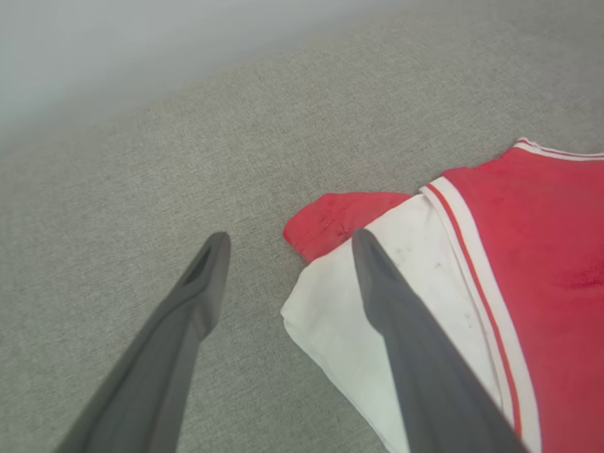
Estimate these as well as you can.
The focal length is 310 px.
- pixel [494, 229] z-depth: 185 millimeters.
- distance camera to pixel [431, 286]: 178 millimeters.
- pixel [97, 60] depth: 344 millimeters.
